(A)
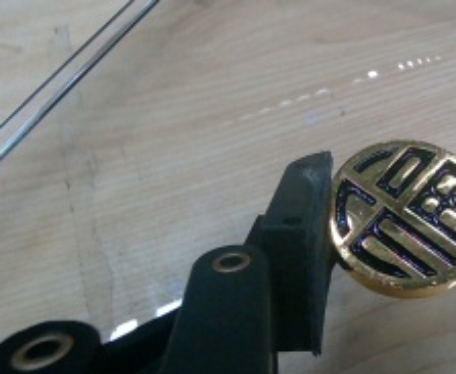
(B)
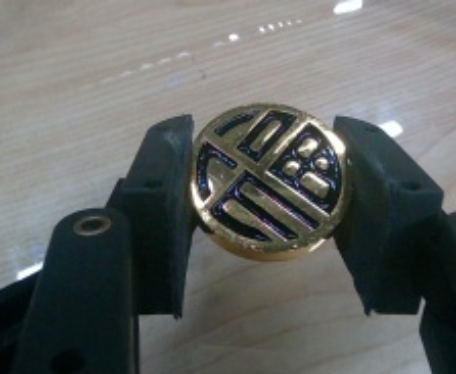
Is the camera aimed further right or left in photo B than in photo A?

Right

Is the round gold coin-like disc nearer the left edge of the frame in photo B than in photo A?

Yes

